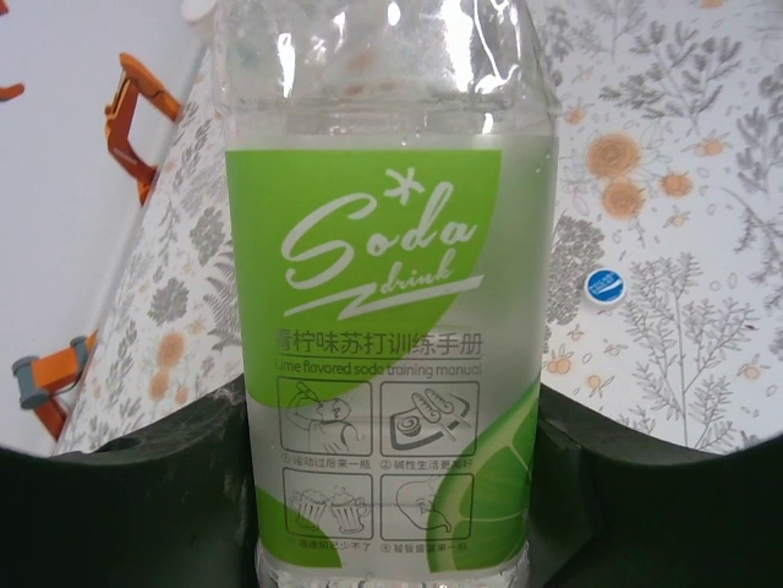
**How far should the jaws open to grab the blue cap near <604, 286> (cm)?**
2.8 cm.

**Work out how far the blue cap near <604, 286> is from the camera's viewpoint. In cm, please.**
35.2 cm.

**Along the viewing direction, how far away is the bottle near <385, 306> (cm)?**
7.1 cm.

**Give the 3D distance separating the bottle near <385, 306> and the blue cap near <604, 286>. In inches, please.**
12.7 in.

